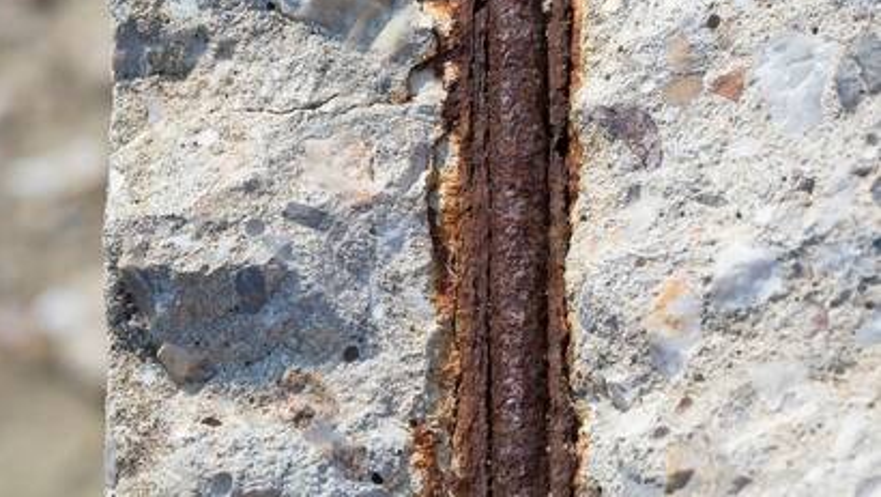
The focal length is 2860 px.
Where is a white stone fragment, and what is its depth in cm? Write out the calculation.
Position in the image: (793, 80)
Edge pixels: (789, 132), (800, 35)
Size in pixels = √((800 - 789)² + (132 - 35)²) = 98 px
Actual size ≈ 1.9 cm
Distance = focal length × actual size / size in pixels = 2860 × 1.9 / 98 = 55.4 cm
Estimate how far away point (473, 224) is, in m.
0.597
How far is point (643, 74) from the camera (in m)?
0.581
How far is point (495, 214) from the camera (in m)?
0.595
